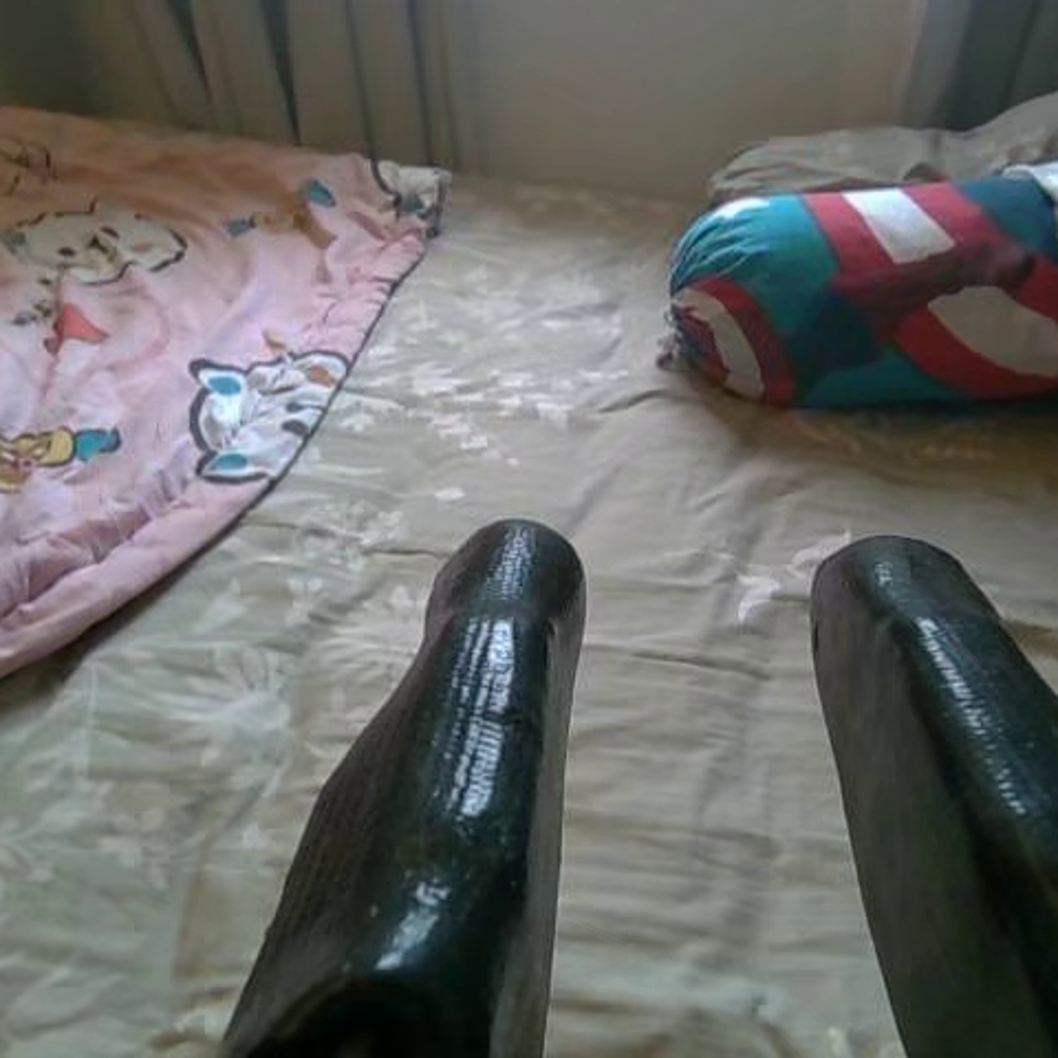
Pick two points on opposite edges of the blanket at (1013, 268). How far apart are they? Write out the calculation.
Actual size ≈ 20.6 cm
Endpoints: (996, 177), (1038, 393)
Size in the image = √((1038 - 996)² + (393 - 177)²) = 220 px
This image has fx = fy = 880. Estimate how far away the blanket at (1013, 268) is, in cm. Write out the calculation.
Distance = focal length × actual size / size in the image = 880 × 20.6 / 220 = 82.4 cm
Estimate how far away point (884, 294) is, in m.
0.783
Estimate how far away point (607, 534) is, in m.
0.689
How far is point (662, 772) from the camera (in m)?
0.520
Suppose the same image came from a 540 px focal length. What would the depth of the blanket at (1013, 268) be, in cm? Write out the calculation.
Distance = focal length × actual size / size in the image = 540 × 20.6 / 220 = 50.6 cm
